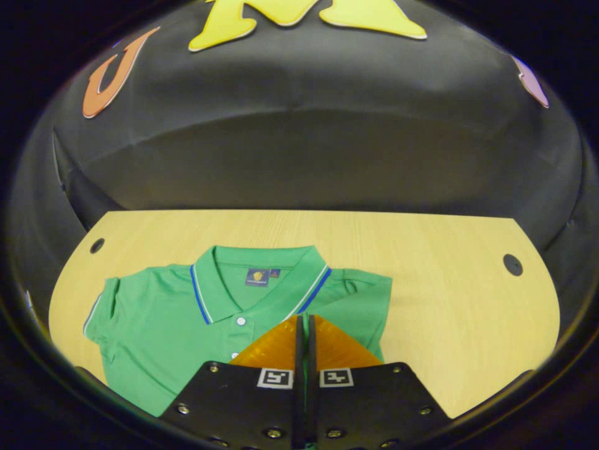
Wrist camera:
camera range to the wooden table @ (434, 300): 17.6 cm.
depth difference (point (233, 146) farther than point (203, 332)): 10.5 cm.
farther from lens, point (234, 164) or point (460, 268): Point (234, 164).
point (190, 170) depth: 31.1 cm.
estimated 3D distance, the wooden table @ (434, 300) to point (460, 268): 8.0 cm.
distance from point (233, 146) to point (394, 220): 28.9 cm.
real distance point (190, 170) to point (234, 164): 9.1 cm.
